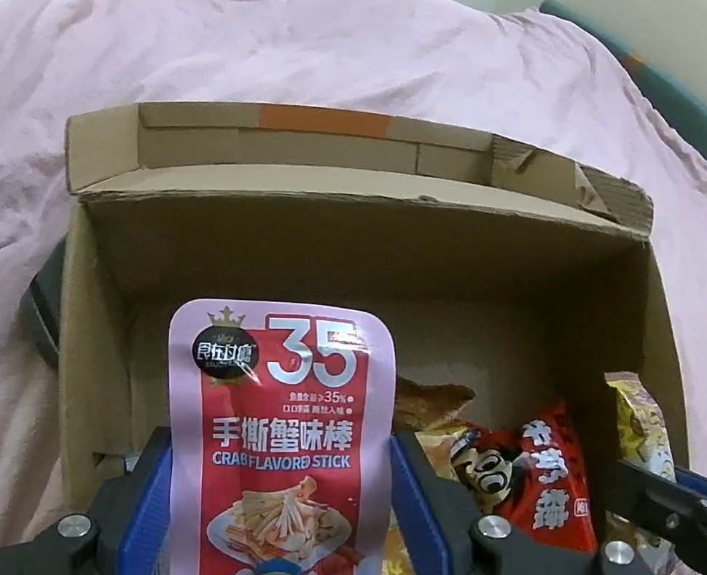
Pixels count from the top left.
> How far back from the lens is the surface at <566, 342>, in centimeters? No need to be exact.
28 centimeters
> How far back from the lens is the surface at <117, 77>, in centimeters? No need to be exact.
39 centimeters
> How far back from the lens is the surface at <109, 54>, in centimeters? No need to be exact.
40 centimeters
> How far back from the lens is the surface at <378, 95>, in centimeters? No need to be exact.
52 centimeters
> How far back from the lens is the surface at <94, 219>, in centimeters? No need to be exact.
13 centimeters
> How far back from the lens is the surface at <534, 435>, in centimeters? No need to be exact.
21 centimeters
